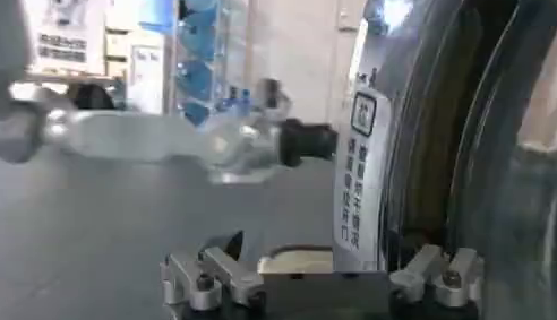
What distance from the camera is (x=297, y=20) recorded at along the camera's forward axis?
3190 mm

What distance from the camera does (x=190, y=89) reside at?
2824 millimetres

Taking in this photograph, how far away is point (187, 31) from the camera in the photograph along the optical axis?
2748 millimetres

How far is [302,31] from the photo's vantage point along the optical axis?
3.204 metres

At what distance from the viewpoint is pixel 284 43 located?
10.554 feet

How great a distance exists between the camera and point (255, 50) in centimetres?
321.4

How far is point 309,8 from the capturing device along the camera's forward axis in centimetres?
317.5
